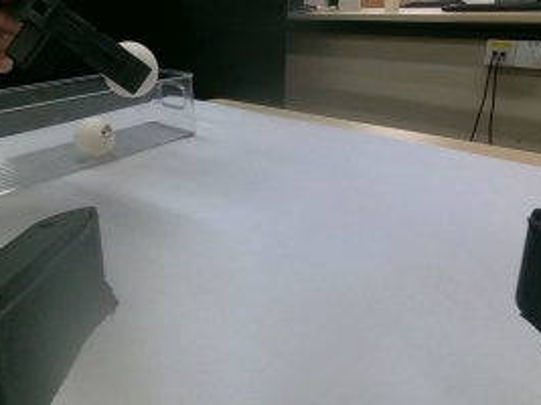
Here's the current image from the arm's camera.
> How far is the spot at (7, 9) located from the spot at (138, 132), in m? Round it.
About 0.21m, straight-line.
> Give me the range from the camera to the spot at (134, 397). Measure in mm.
The depth is 189mm.
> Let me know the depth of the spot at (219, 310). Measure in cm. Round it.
Estimated at 24cm.
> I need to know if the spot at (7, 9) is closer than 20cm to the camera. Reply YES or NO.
NO
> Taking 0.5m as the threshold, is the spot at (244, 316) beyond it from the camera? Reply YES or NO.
NO
